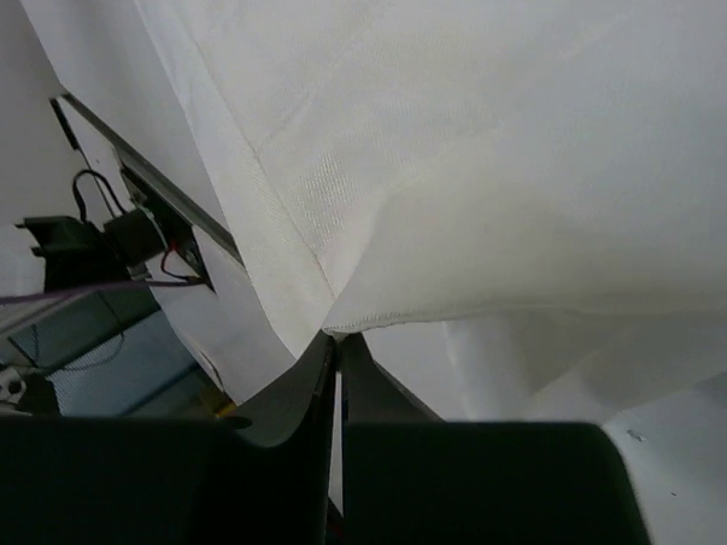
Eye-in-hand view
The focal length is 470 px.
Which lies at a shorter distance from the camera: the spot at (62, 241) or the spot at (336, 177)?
Measured from the camera, the closer of the spot at (62, 241) and the spot at (336, 177) is the spot at (336, 177).
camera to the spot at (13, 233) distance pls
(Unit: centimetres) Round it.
The estimated depth of the spot at (13, 233) from the camera is 47 cm.
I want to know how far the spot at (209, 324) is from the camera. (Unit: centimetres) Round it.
The spot at (209, 324) is at a depth of 73 cm.
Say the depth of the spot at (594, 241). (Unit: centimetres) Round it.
From where the picture was taken, the spot at (594, 241) is about 15 cm away.
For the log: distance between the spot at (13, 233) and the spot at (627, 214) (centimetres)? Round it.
The Euclidean distance from the spot at (13, 233) to the spot at (627, 214) measures 54 cm.
